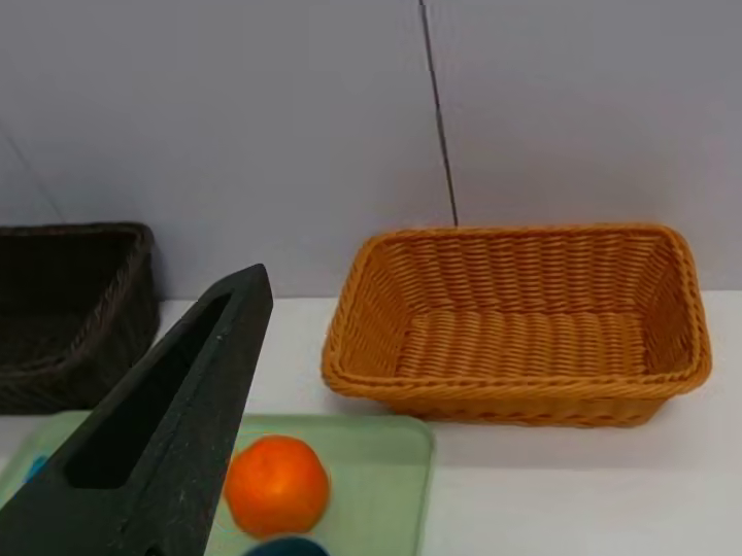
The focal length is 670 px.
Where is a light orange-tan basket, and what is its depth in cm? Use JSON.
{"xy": [528, 326], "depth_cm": 62.4}
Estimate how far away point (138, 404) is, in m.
0.086
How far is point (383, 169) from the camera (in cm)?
59.0
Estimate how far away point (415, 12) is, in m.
0.492
